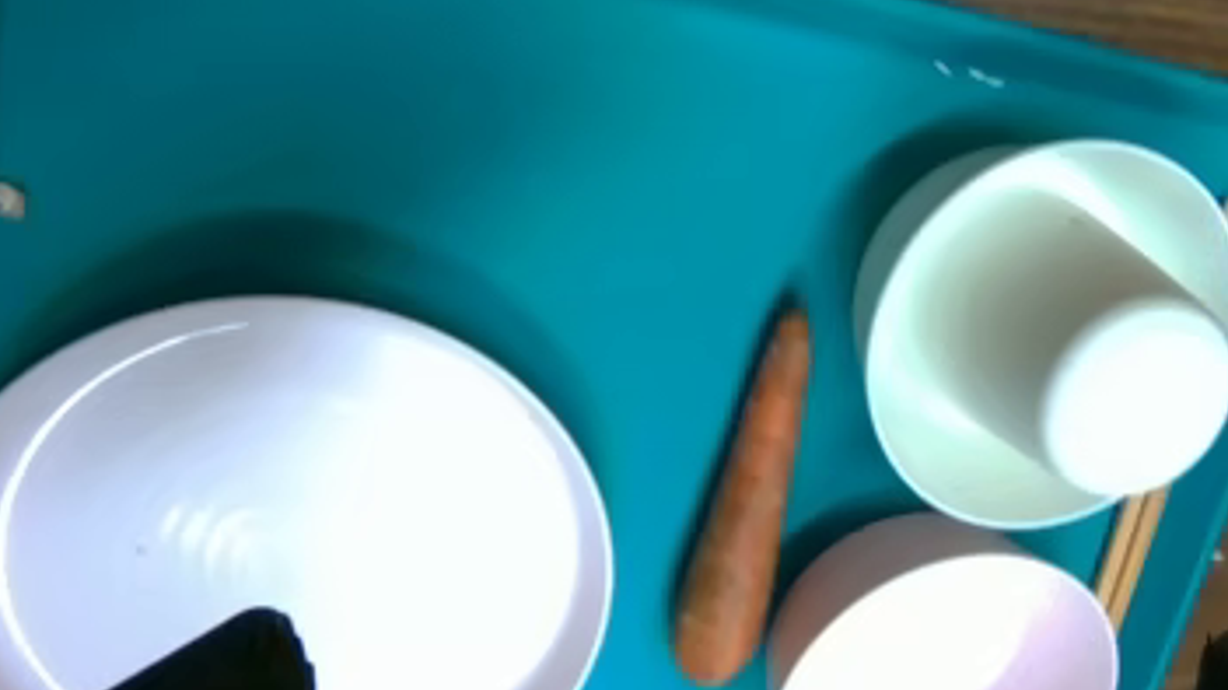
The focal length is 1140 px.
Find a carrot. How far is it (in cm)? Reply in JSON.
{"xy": [732, 565], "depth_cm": 35.3}
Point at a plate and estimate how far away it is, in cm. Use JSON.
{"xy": [267, 453], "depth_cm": 32.1}
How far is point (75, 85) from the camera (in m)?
0.28
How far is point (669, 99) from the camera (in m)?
0.32
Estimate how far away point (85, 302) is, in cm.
30.1
